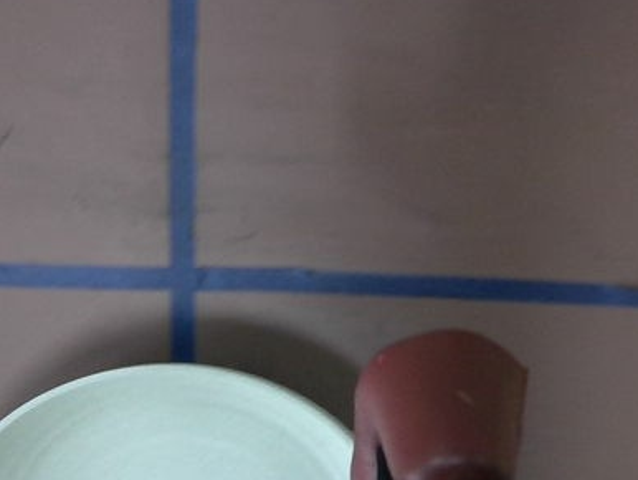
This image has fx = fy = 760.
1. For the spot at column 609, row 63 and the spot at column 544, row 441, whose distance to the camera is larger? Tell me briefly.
I'd go with the spot at column 544, row 441.
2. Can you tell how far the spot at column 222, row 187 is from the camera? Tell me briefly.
Somewhere near 296 mm.
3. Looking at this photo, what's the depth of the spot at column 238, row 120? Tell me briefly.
The spot at column 238, row 120 sits about 288 mm away.
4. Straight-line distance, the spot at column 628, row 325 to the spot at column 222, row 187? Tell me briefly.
It's about 174 mm.
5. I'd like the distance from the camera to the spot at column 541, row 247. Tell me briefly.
It's 299 mm away.
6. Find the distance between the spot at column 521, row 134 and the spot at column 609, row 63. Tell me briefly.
Roughly 41 mm.
